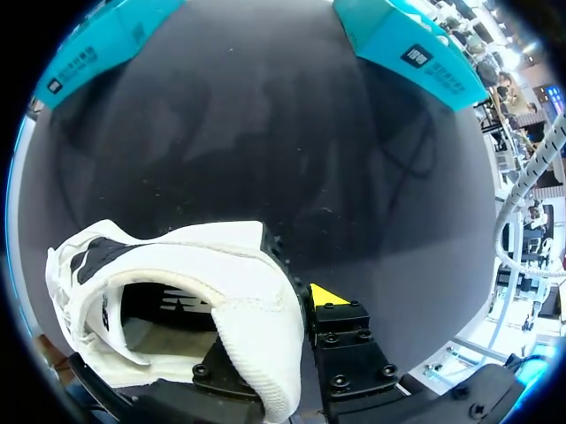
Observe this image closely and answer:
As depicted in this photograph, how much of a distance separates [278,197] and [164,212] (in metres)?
0.125

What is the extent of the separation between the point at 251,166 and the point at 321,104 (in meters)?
0.125

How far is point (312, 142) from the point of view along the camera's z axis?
0.666 feet

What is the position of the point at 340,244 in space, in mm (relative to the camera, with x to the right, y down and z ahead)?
(52, 31, 207)

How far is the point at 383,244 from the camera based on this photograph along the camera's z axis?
222mm

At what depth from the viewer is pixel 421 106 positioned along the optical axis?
0.875 ft

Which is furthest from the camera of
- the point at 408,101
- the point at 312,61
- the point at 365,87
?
the point at 408,101

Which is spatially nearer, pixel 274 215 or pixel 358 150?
pixel 274 215

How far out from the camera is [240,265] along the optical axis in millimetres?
71

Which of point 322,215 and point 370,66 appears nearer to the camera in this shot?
point 322,215

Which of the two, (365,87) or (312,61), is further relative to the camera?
(365,87)

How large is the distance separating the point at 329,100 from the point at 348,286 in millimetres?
242

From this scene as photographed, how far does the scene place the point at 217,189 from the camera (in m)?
0.176

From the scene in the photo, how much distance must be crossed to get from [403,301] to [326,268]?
0.155 metres

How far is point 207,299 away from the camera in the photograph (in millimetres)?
60

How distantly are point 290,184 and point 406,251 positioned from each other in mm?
191

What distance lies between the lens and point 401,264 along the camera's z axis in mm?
231

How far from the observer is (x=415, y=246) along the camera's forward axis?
239 mm

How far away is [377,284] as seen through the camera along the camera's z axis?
219mm

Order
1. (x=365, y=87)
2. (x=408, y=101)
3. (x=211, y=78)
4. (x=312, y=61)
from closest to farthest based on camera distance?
(x=211, y=78) → (x=312, y=61) → (x=365, y=87) → (x=408, y=101)

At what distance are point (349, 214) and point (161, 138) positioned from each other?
0.241 m

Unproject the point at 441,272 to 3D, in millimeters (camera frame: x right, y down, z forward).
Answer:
(276, 104, 260)

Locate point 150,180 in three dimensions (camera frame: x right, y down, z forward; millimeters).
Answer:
(-160, -41, 157)
